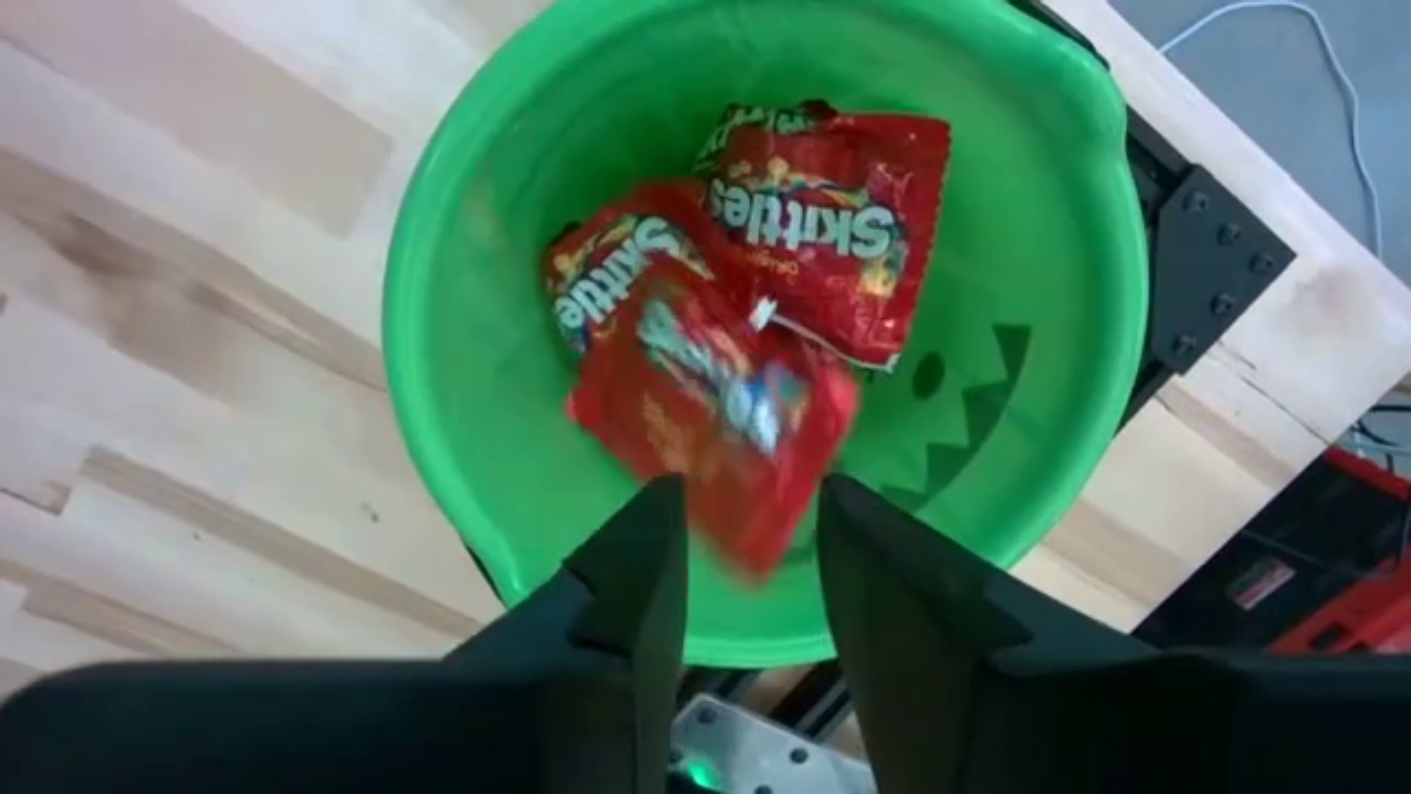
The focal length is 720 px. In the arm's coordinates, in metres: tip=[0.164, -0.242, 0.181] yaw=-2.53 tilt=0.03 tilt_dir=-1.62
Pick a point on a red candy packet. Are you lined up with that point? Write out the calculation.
Red candy packet: pixel (717, 420)
Going straight down, the gripper lands at: (735, 353)
Gap right in the image ≈ -0.004 m
Gap up in the image ≈ -0.018 m
Image right, in the arm's axes = (cos(yaw), sin(yaw)) = (cos(-2.53), sin(-2.53)) = (-0.819, -0.574)
Image up, in the arm's axes = (-sin(yaw), cos(yaw)) = (0.574, -0.819)
Move = gap right × image right + gap up × image up = -0.004 × (-0.819, -0.574) + (-0.018) × (0.574, -0.819) = (-0.007, 0.017) m
New position = tip + move = (0.164, -0.242) + (-0.007, 0.017) = (0.157, -0.225) m
Length of the move = √((-0.007)² + 0.017²) = 0.018 m
Lined up (within 0.02 m)? 0.018 < 0.02, so yes
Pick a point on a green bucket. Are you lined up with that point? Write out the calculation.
Green bucket: pixel (1059, 287)
Going straight down, the gripper lands at: (735, 353)
Gap right in the image ≈ 0.080 m
Gap up in the image ≈ 0.020 m
Image right, in the arm's axes = (cos(yaw), sin(yaw)) = (cos(-2.53), sin(-2.53)) = (-0.819, -0.574)
Image up, in the arm's axes = (-sin(yaw), cos(yaw)) = (0.574, -0.819)
Move = gap right × image right + gap up × image up = 0.080 × (-0.819, -0.574) + 0.020 × (0.574, -0.819) = (-0.054, -0.062) m
New position = tip + move = (0.164, -0.242) + (-0.054, -0.062) = (0.110, -0.304) m
Length of the move = √((-0.054)² + (-0.062)²) = 0.082 m
Lined up (within 0.02 m)? 0.082 ≥ 0.02, so no
